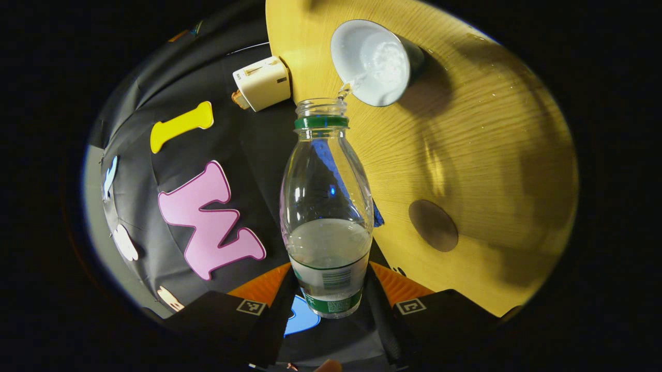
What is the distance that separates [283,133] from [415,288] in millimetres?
561

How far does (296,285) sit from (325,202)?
9.0 cm

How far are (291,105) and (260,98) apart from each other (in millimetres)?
143

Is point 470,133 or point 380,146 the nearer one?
point 470,133

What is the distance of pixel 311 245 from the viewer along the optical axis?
3.41 inches

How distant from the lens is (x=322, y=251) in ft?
0.283

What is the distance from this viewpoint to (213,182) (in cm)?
40.0

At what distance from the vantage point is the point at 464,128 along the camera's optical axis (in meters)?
0.079

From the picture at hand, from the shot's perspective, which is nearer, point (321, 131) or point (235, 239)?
point (321, 131)

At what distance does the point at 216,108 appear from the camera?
43.1cm

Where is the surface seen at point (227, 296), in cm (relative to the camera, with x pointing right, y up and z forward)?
(-6.1, -7.0, 6.1)

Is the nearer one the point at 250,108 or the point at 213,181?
the point at 213,181

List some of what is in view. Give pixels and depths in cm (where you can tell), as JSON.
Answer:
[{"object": "clear water bottle", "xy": [327, 207]}, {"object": "wooden table", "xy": [491, 144]}, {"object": "round brown coaster", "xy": [433, 226]}, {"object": "toaster", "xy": [261, 82], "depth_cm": 34.9}, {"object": "white-lined teacup", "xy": [371, 62]}]

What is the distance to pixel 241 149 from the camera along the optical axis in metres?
0.454

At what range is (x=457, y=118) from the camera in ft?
0.261

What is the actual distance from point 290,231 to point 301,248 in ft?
0.042

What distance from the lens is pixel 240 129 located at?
46.3cm

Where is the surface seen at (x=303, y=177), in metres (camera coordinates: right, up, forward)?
(-0.016, 0.007, 0.084)
